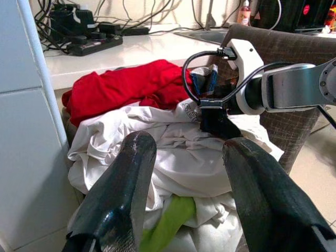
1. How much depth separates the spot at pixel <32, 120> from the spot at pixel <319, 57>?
My estimate is 19.9cm.
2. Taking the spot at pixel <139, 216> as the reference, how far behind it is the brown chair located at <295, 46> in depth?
The brown chair located at <295, 46> sits 44.0cm further back.
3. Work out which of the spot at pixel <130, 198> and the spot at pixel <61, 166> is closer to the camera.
The closer one is the spot at pixel <130, 198>.
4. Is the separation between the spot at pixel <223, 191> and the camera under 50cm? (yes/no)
yes
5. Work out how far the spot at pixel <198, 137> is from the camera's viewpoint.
Close to 31.8cm.
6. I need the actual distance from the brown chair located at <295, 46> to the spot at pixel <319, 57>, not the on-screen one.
I get 6.4cm.
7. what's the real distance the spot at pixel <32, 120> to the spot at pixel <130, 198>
Roughly 26.6cm.
